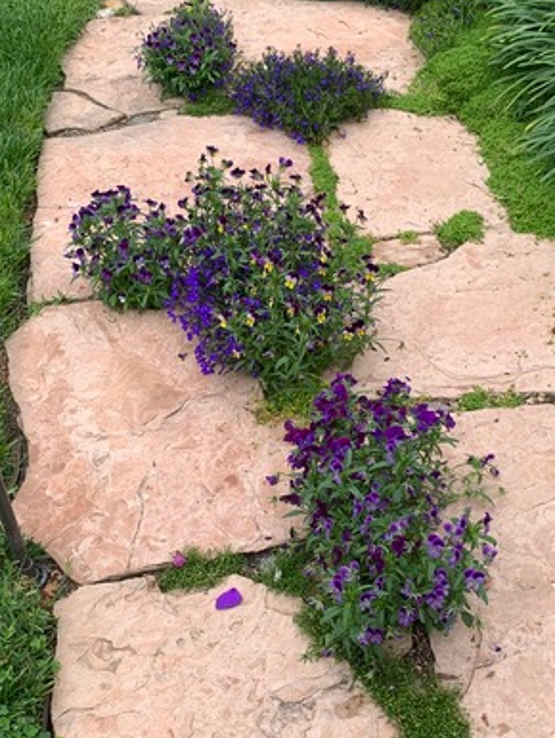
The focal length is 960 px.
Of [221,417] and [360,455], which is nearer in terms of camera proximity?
[360,455]

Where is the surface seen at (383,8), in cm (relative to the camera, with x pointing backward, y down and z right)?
(-595, -217, 65)

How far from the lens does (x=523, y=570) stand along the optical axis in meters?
2.59

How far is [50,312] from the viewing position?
364cm

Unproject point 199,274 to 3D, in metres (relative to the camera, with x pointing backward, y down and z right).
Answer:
(-3.33, -0.32, -0.26)

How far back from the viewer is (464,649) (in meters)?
2.41

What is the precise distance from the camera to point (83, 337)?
139 inches

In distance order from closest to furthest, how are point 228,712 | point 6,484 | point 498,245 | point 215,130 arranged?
1. point 228,712
2. point 6,484
3. point 498,245
4. point 215,130

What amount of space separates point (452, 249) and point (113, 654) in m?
2.21

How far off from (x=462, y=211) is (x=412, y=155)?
1.77ft

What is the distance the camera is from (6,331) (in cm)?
357

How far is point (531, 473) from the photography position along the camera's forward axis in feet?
9.43

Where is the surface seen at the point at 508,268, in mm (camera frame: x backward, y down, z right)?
(-3776, -393, 906)

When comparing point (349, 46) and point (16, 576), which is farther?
point (349, 46)

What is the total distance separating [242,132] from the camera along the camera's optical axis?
15.4 feet

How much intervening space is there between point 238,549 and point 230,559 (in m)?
0.04

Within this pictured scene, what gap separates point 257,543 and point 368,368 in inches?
33.3

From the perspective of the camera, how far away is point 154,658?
2451mm

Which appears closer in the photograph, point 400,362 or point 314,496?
point 314,496

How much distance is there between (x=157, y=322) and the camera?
11.7 ft

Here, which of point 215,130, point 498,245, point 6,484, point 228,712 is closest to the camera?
point 228,712

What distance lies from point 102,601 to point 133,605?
86 mm

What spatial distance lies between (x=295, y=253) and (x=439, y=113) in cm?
188
